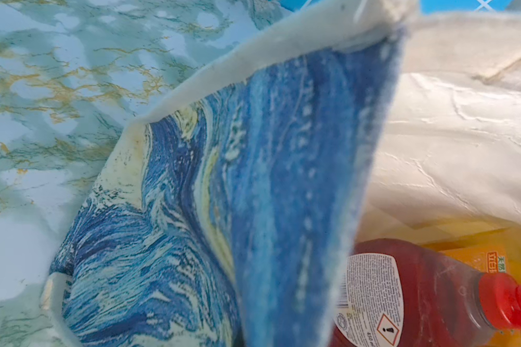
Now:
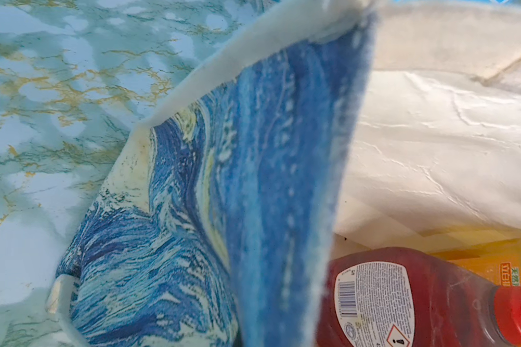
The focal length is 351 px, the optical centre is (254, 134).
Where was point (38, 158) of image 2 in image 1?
[30, 155]
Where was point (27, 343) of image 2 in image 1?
[21, 339]
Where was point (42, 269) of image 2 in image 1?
[35, 265]
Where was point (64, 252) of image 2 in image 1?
[57, 249]
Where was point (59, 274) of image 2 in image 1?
[52, 271]
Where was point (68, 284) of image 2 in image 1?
[60, 283]
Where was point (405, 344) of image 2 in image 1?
[395, 332]
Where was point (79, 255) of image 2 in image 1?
[72, 253]
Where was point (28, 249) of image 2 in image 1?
[21, 245]
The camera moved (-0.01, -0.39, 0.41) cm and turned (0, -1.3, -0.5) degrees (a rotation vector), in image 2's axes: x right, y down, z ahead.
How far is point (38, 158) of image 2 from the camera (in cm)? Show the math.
Same point in image 1: (30, 155)
Lens distortion: small
With the camera's turn undone = (30, 155) rotated by (0, 1.3, 0.5) degrees = (41, 153)
Shift in y = 153 − 158 = -5 px, too small to triangulate
Depth ≈ 27.8 cm
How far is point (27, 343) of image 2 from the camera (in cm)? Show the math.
Same point in image 1: (21, 339)
Lens distortion: small, but non-square pixels can throw off triangulation
Depth ≈ 23.7 cm
